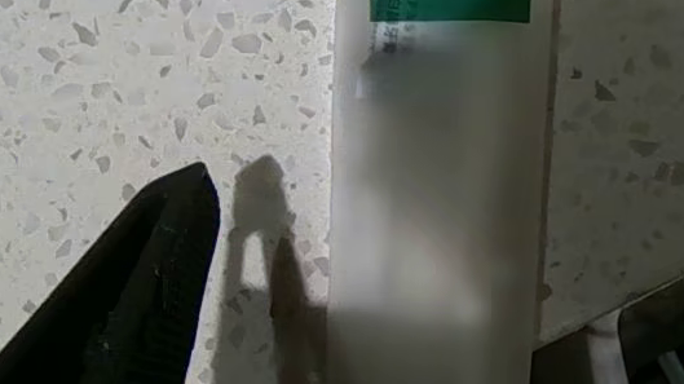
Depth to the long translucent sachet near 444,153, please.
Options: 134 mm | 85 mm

134 mm

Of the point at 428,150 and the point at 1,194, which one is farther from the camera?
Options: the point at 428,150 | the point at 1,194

the point at 1,194

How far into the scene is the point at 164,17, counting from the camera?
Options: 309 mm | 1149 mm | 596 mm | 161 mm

161 mm

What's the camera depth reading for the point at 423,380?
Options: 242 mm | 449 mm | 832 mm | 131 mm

131 mm

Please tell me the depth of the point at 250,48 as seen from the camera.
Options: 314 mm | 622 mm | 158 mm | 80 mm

158 mm

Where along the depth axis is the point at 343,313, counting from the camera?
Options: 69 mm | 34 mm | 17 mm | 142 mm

142 mm

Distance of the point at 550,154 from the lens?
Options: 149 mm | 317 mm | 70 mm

149 mm

